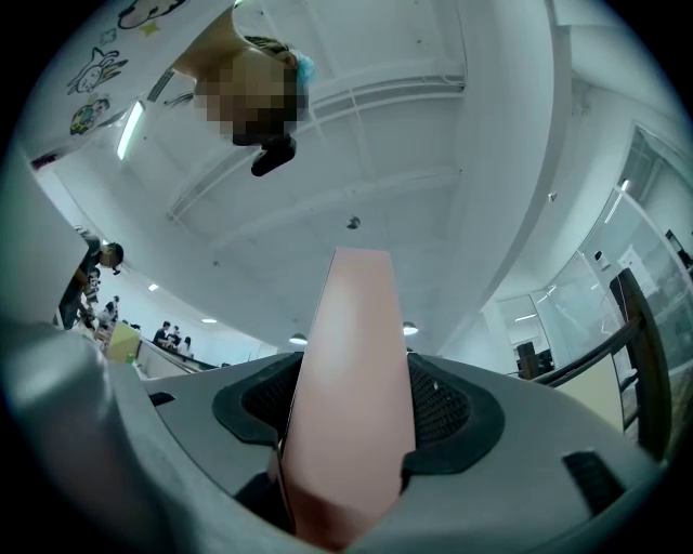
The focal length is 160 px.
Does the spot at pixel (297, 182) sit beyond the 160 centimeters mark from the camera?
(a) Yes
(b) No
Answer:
a
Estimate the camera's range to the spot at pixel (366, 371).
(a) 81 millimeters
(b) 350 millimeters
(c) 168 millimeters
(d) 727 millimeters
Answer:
a
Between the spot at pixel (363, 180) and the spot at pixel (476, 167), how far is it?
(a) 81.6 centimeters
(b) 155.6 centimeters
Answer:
b
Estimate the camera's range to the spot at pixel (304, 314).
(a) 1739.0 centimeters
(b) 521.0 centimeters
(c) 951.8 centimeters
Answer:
b
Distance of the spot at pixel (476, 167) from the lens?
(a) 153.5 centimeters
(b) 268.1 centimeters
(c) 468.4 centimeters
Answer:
a
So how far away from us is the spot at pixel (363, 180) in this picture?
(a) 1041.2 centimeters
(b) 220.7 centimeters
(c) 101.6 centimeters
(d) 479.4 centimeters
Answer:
b
